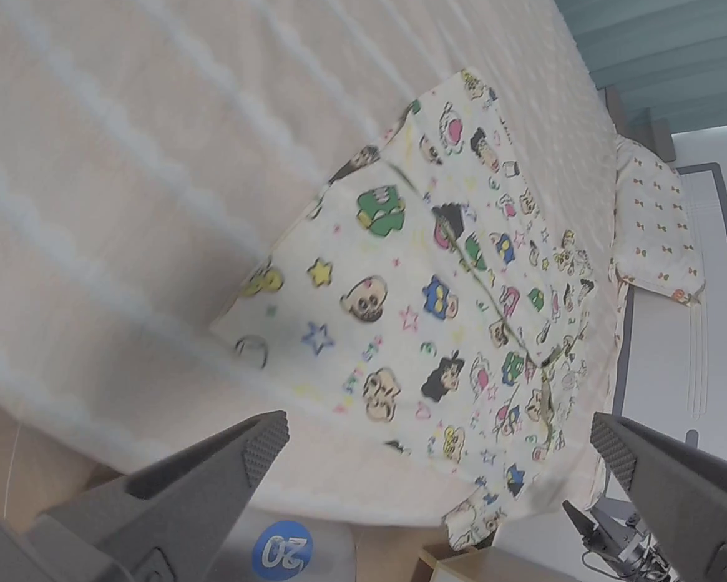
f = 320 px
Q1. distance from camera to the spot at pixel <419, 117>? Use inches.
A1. 12.2 in

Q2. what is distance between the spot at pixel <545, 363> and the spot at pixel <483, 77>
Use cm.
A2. 47.2 cm

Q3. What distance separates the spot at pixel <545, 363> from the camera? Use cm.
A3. 47.7 cm

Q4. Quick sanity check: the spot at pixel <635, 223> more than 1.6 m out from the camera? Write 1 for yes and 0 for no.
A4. 0

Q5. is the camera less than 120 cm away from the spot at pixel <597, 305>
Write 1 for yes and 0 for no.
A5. 1

